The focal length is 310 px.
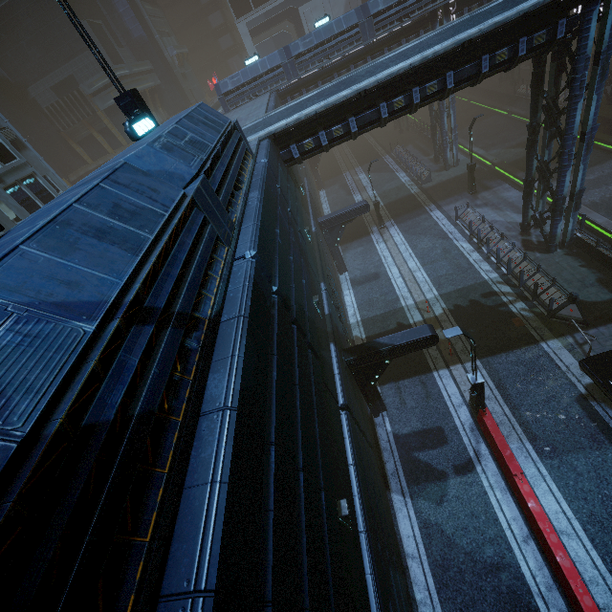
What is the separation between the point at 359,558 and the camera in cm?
643

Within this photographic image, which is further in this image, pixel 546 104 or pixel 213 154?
pixel 546 104

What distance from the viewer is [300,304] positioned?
26.3 ft

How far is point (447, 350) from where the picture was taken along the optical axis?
16.1 metres

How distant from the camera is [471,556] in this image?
10.4 meters

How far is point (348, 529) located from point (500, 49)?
16754 millimetres

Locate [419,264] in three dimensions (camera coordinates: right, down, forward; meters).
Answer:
(8.00, -2.94, 21.61)

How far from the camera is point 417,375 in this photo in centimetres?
1580

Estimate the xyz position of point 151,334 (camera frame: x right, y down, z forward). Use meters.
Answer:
(-1.75, 0.32, 3.47)

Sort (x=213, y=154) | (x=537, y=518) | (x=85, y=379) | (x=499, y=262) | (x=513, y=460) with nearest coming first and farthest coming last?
(x=85, y=379) → (x=213, y=154) → (x=537, y=518) → (x=513, y=460) → (x=499, y=262)

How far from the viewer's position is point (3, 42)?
1092 inches

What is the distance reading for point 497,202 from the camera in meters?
23.1

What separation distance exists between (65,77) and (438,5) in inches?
1304

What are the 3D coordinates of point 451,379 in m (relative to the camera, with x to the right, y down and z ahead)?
(7.15, 3.59, 15.00)

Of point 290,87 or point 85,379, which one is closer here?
point 85,379

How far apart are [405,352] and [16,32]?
42.6 meters

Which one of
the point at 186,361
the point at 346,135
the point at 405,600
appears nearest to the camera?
the point at 186,361

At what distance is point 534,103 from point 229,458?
20.6 metres

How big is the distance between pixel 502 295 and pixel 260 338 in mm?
17220

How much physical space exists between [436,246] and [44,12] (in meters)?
38.8

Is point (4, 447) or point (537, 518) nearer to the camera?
point (4, 447)

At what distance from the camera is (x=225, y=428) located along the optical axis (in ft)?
10.4

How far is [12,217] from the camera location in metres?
16.6
